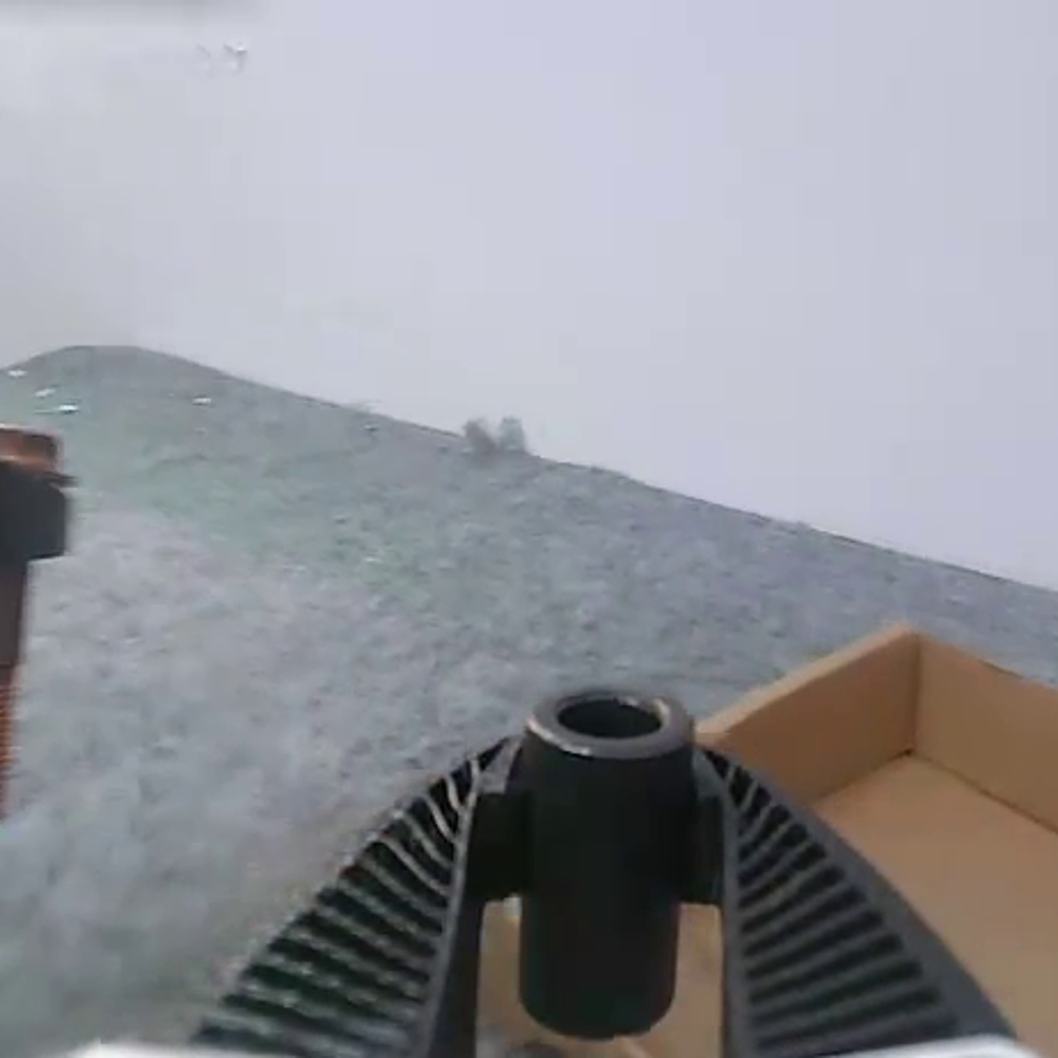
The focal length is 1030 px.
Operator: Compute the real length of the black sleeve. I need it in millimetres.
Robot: 40 mm.
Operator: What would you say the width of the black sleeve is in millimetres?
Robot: 20 mm.
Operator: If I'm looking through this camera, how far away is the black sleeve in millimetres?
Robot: 115 mm.
